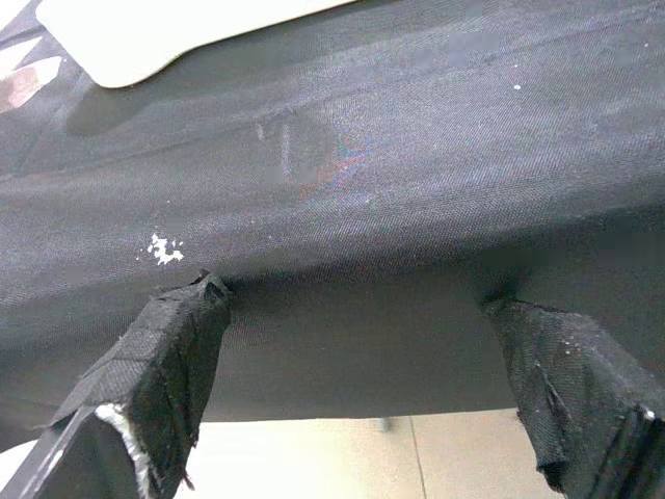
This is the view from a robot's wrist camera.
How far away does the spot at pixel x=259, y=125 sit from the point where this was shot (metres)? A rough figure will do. 0.14
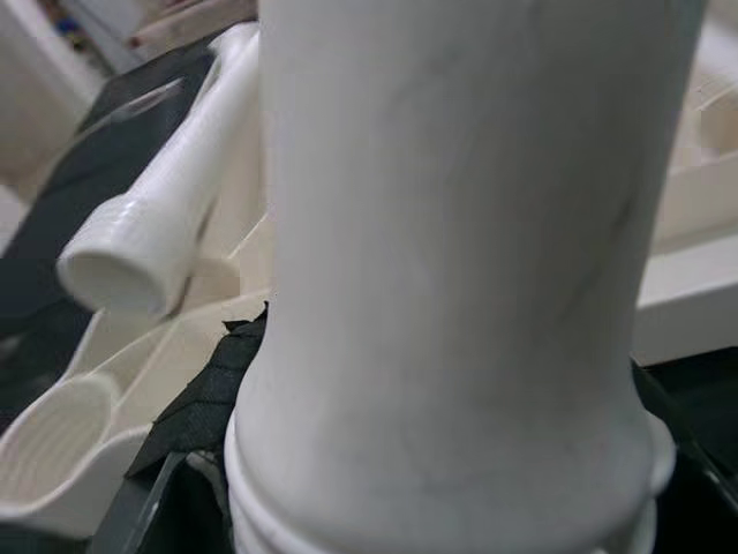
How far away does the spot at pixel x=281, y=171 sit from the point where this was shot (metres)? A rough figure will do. 0.06
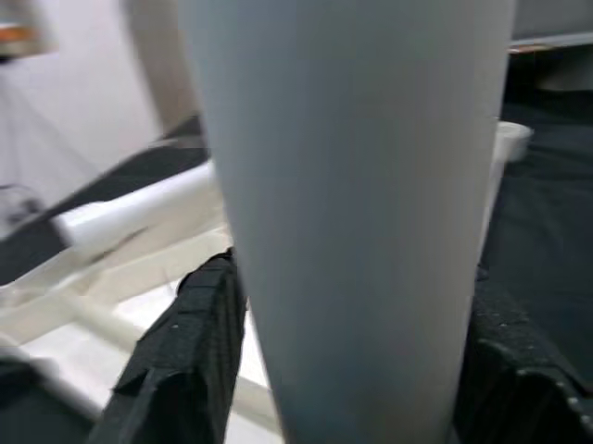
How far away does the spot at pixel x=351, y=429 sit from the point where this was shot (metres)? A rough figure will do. 0.06
